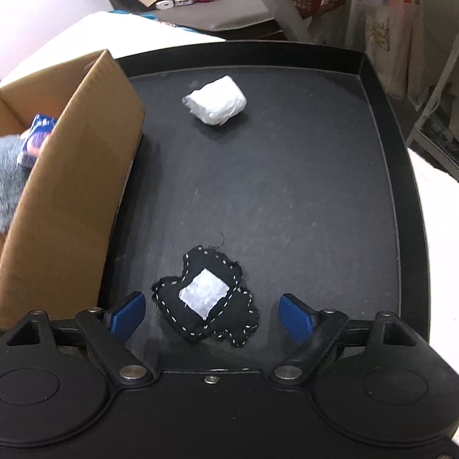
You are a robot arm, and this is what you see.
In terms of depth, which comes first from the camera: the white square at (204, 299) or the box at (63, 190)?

box

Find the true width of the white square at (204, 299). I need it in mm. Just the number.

25

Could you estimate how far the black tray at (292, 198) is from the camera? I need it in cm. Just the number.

18.9

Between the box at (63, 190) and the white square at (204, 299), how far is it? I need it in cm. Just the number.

10.5

